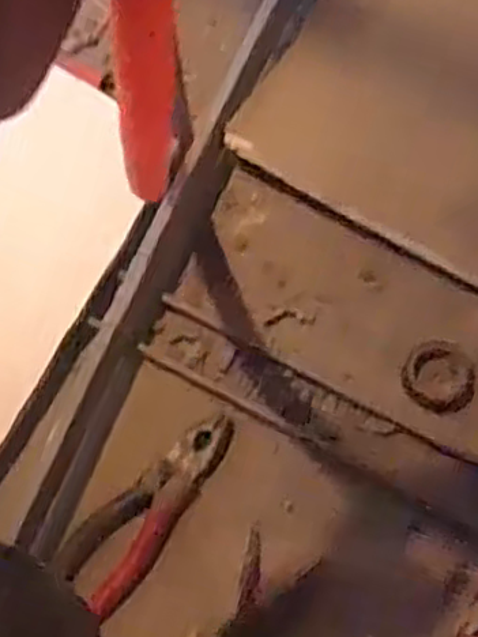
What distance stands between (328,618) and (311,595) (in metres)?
0.021

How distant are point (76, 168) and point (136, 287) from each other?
0.101m

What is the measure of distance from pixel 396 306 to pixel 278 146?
0.533ft

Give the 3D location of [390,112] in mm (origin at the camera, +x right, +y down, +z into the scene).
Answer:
(123, -168, 729)

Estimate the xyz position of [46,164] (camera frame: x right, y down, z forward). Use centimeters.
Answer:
(-13.5, -10.9, 60.9)

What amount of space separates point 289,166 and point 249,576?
0.329m

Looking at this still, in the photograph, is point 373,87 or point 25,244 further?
point 373,87

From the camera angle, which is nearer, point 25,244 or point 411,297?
point 25,244

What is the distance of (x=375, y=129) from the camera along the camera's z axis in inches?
28.67

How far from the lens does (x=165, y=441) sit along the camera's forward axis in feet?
2.156

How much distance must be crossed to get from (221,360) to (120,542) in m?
0.161

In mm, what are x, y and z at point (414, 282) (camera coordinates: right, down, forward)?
(141, -28, 706)

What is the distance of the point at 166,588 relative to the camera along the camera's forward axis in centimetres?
61.9

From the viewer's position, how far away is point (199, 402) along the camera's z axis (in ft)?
2.190

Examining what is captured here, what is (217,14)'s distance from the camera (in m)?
0.798

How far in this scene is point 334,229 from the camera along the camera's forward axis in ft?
2.376

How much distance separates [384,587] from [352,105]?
1.264 ft

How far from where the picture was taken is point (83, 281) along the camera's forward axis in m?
0.651

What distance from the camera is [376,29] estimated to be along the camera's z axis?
0.734 metres

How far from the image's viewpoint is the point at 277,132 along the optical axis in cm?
72.1
